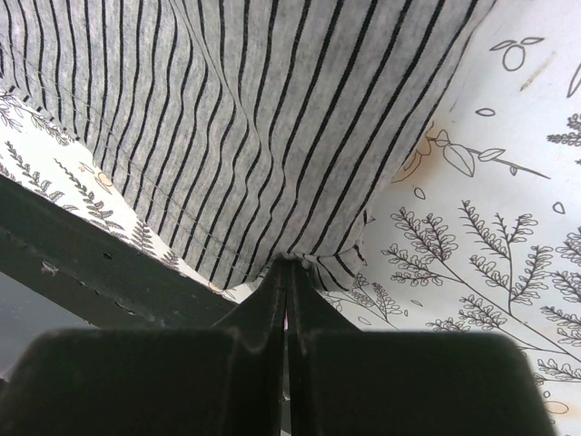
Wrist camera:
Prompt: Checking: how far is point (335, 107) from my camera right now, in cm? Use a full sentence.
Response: Point (335, 107) appears at a camera distance of 10.1cm.

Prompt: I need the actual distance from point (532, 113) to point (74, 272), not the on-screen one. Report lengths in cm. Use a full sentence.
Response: Point (532, 113) and point (74, 272) are 25.3cm apart.

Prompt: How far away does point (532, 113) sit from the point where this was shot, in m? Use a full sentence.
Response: From the viewpoint of this photo, point (532, 113) is 0.088m away.

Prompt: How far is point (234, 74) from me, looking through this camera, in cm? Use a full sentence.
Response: Point (234, 74) appears at a camera distance of 10.7cm.

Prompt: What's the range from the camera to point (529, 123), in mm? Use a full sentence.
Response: The camera is separated from point (529, 123) by 90mm.

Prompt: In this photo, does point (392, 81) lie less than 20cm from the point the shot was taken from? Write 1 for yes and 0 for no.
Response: 1

